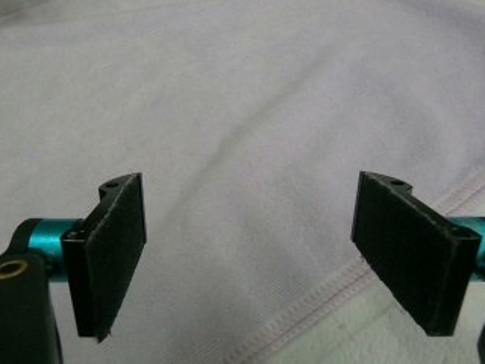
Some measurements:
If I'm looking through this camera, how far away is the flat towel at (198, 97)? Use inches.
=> 8.4 in
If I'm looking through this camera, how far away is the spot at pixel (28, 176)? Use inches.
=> 7.0 in
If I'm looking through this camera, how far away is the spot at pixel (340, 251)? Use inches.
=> 6.0 in
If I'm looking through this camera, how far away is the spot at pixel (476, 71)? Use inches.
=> 8.9 in
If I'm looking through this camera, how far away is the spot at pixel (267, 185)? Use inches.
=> 6.8 in
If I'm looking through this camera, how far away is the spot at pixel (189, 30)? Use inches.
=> 10.3 in
